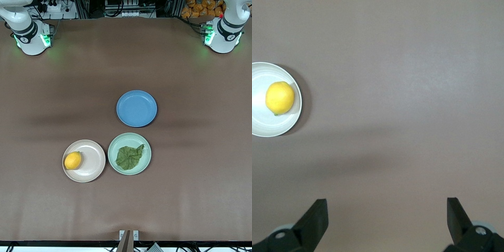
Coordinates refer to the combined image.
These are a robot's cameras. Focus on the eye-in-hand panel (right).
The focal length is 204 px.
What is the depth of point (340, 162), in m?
0.583
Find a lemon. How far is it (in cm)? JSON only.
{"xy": [280, 97], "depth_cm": 49.9}
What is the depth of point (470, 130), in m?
0.582
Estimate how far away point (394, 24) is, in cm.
54.3
